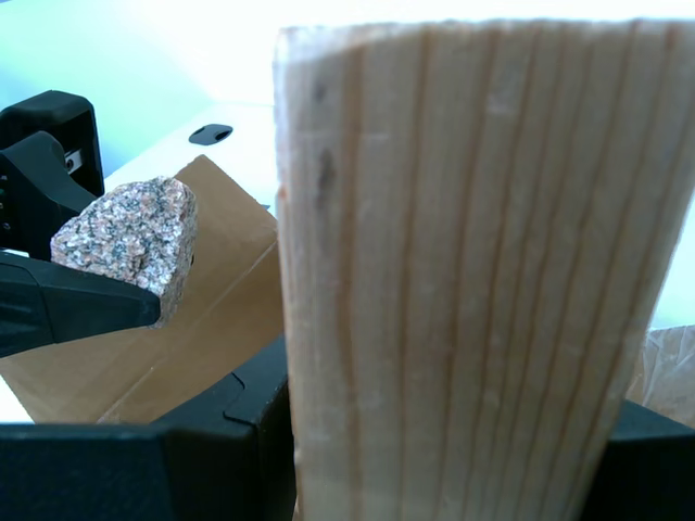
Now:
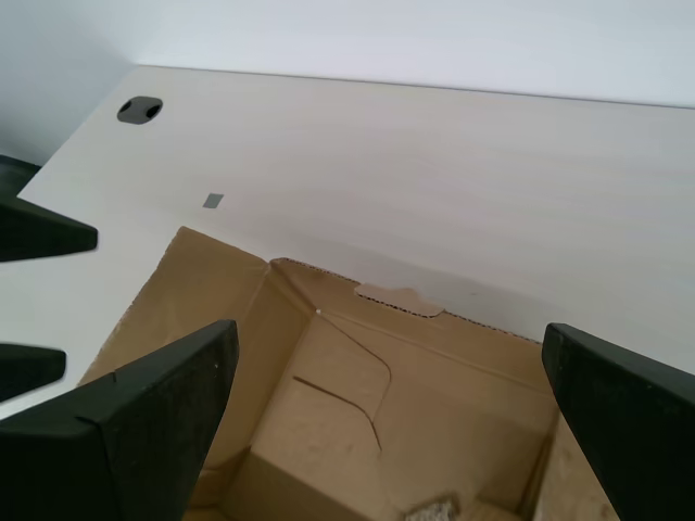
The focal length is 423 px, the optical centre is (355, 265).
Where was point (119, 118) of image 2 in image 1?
[190, 140]
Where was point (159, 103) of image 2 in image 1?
[229, 129]
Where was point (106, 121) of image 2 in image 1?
[177, 142]
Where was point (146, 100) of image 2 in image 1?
[218, 127]
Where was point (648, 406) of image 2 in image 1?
on the gripper
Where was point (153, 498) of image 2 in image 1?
on the gripper
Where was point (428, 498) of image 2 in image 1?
out of view
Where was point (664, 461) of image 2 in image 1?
on the gripper
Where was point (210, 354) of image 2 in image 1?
on the gripper
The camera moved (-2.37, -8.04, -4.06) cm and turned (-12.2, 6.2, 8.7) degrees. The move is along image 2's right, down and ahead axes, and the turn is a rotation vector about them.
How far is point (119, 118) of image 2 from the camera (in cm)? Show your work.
In image 1: (190, 140)
Lens distortion: small
With the camera's turn undone = (190, 140) rotated by (12.2, -6.2, -8.7) degrees = (90, 59)
Shift in y = 59 - 118 = -59 px
Pixels from centre = 59 - 265 = -206 px
Depth = (focal length * move down - pixels from centre * move ahead) / shift = (423 * (-8.04) - (-206) * (-4.06)) / (-59) = (-3400.92 - 836.36) / (-59) = -4237.28 / (-59) = 71.8 cm
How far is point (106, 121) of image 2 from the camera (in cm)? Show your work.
In image 1: (177, 142)
Lens distortion: small
With the camera's turn undone = (177, 142) rotated by (12.2, -6.2, -8.7) degrees = (75, 63)
Shift in y = 63 - 121 = -58 px
Pixels from centre = 63 - 265 = -202 px
Depth = (focal length * move down - pixels from centre * move ahead) / shift = (423 * (-8.04) - (-202) * (-4.06)) / (-58) = (-3400.92 - 820.12) / (-58) = -4221.04 / (-58) = 72.8 cm
